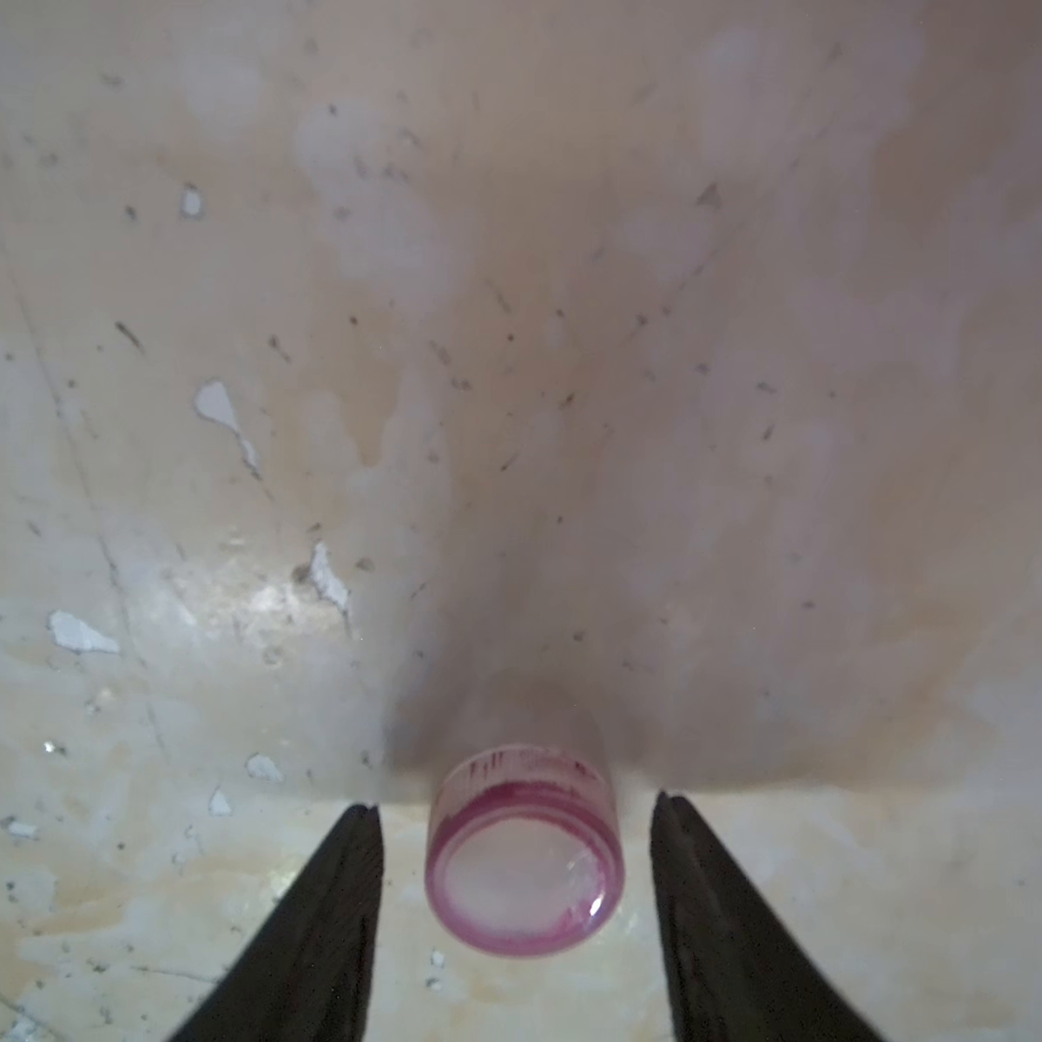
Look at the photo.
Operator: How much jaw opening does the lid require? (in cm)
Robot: 3.1
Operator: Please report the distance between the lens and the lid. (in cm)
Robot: 9.1
